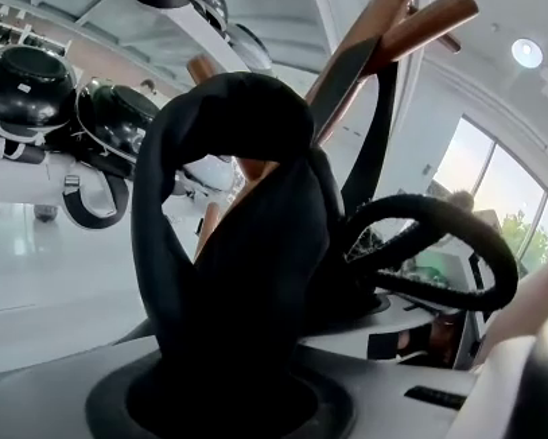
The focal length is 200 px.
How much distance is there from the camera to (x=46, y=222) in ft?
1.713

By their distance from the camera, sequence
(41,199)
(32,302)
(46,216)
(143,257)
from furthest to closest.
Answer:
(46,216) > (32,302) > (41,199) > (143,257)

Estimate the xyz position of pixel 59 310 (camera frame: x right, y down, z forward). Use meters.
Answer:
(-0.626, 0.277, 0.358)

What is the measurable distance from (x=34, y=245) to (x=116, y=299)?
15.68 inches

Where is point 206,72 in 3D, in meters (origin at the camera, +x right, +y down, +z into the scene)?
(-0.040, -0.104, 0.121)

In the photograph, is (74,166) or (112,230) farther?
(112,230)

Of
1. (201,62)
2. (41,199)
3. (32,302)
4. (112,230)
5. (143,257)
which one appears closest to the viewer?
(143,257)

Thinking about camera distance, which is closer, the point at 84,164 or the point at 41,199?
the point at 41,199

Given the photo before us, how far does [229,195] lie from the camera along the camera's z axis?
2.824ft

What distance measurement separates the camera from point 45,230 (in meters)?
0.493

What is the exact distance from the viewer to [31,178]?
0.214m

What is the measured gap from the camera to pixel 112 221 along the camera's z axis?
0.313 meters

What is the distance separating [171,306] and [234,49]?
817mm

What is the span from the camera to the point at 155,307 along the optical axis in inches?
2.44

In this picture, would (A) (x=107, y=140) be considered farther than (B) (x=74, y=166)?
Yes

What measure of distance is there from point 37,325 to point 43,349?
0.255 feet

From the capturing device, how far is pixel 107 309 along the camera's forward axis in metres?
0.493

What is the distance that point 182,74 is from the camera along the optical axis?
0.751m

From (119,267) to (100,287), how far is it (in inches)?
5.67

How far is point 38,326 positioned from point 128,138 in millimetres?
599

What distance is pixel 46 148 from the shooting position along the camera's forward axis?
27.0cm

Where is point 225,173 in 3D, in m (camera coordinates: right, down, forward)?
(-0.192, -0.194, 0.813)

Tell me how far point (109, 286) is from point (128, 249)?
9.93 inches
